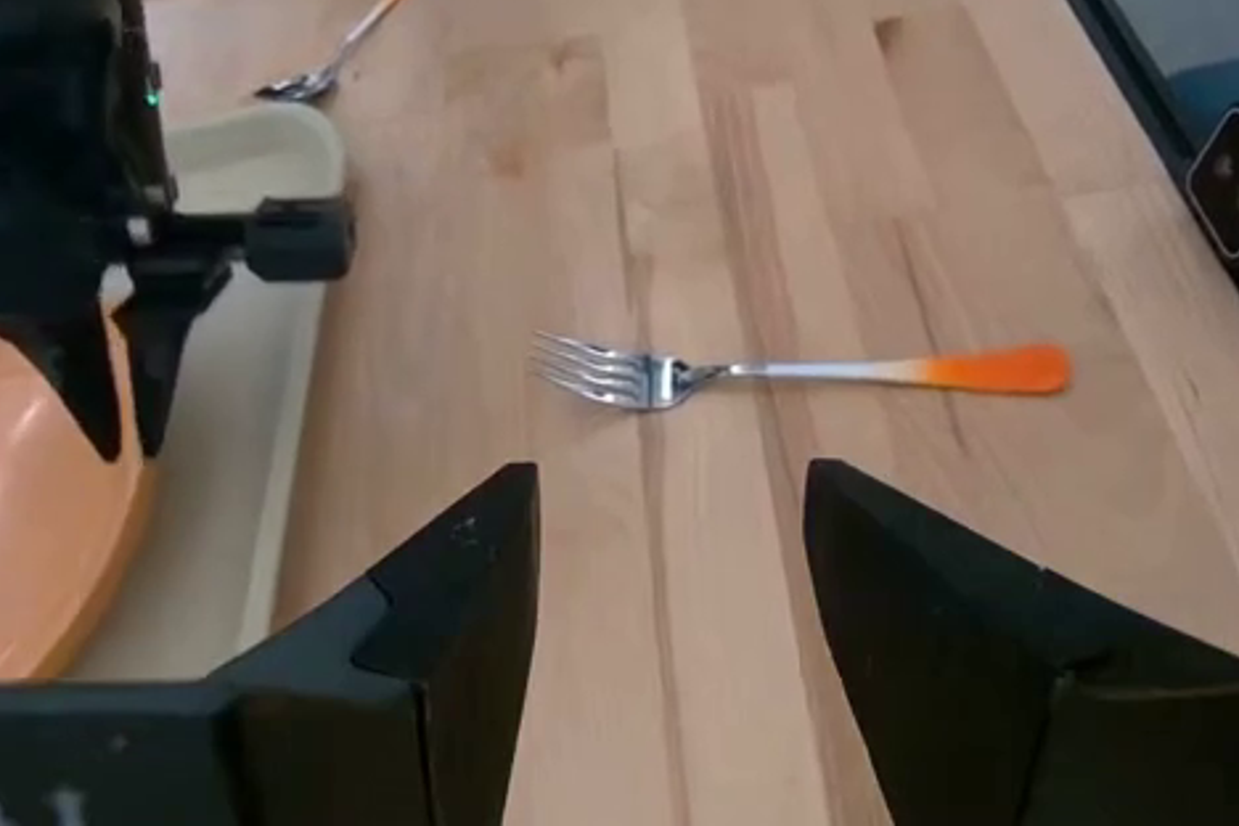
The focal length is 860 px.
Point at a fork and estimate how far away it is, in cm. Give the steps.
Pixel: (631, 379)
Opposite edges: (535, 370), (1064, 382)
Apparent span = √((1064 - 535)² + (382 - 370)²) = 529 px
Physical span ≈ 20.8 cm
Depth = focal length · physical span / apparent span = 860 · 20.8 / 529 = 33.8 cm
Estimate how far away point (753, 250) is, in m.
0.381
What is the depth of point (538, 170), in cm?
44.0
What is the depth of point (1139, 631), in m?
0.063
